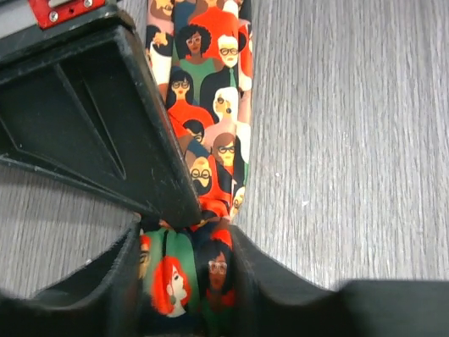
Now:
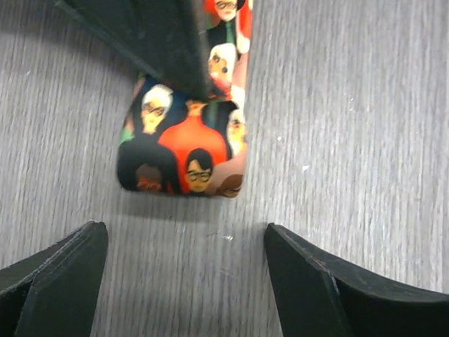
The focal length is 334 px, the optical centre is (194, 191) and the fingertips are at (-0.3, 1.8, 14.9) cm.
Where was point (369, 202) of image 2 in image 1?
[371, 236]
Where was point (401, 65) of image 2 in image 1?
[391, 103]
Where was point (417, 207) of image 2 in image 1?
[420, 241]
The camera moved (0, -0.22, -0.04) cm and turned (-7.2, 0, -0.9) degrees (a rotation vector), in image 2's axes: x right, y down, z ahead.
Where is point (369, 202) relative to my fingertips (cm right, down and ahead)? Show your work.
Same point in image 1: (371, 236)
Lens distortion: small
With the camera's turn undone = (371, 236) rotated by (7.2, 0, 0.9) degrees = (369, 197)
Parallax in y = 197 - 202 = -5 px, too small to triangulate
Depth ~ 15.5 cm
Right of the camera = (x - centre x) * depth / focal length = (369 - 194) * 15.5 / 334 = 8.1 cm
Down from the camera = (y - centre y) * depth / focal length = (202 - 191) * 15.5 / 334 = 0.5 cm
From the fingertips = (right, down, depth) - fingertips = (8.1, 0.5, 15.5) - (-0.3, 1.8, 14.9) = (8.4, -1.3, 0.6) cm
Would the fingertips close on that exact spot? no
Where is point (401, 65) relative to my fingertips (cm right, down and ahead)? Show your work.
Same point in image 1: (391, 103)
Lens distortion: small
With the camera's turn undone = (391, 103) rotated by (7.2, 0, 0.9) degrees = (401, 60)
Parallax in y = 60 - 65 = -5 px, too small to triangulate
Depth ~ 16.2 cm
Right of the camera ~ 10.2 cm
Down from the camera ~ -6.2 cm
From the fingertips = (right, down, depth) - fingertips = (10.2, -6.2, 16.2) - (-0.3, 1.8, 14.9) = (10.5, -8.0, 1.3) cm
Would the fingertips close on that exact spot? no
